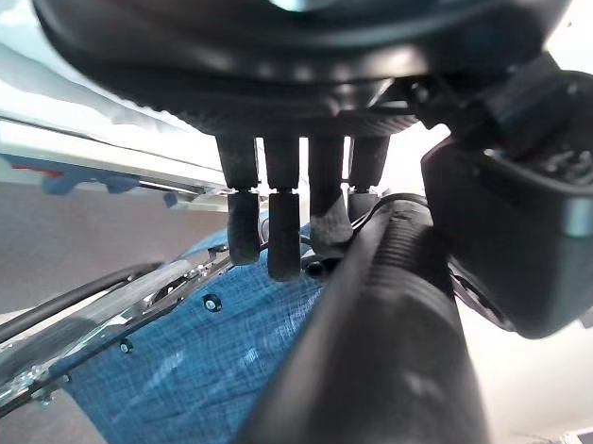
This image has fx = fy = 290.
Q1. From the camera, how far is point <272, 146>?
A1. 104 mm, roughly.

Q2. How far is it from point <442, 270> over to point <272, 146>?
A2. Roughly 68 mm in a straight line.

Q3. Could you work out the distance between point <428, 230> and point <482, 237>?
A3. That's roughly 17 mm.

Q4. Give an estimate of the distance between point <228, 114> and point <381, 238>.
A4. roughly 51 mm

Q5. Distance from camera to point <381, 238>: does it exceed 110 mm? (yes/no)
A5. No

Q6. From this vantage point, how far off is point <529, 292>?
A6. Roughly 59 mm from the viewpoint.

Q7. What depth would a depth sensor at the camera report for point <442, 270>?
A7. I'd say 68 mm.

